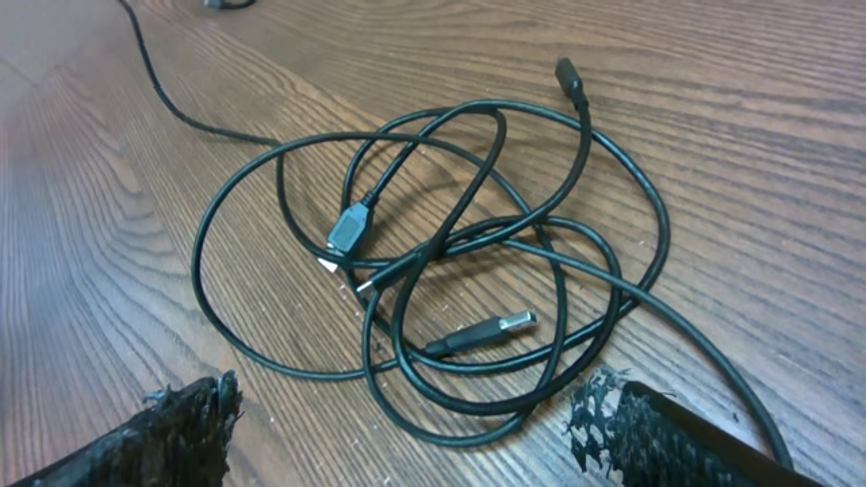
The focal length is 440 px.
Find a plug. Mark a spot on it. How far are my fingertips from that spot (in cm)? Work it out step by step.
Where the fingertips would meet: at (428, 402), depth ~ 9.5 cm
Plug: at (489, 332), depth ~ 18.7 cm
Forward = object depth - fingertip depth = 18.7 - 9.5 = 9.2 cm
Right of the fingertips ~ 2.6 cm
Down from the fingertips ~ 0.4 cm
Straight-line distance = sqrt(forward**2 + right**2 + down**2) = sqrt(9.2**2 + 2.6**2 + 0.4**2) = 9.6 cm
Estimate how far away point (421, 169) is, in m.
0.261
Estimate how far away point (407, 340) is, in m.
0.207
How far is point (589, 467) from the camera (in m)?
0.155
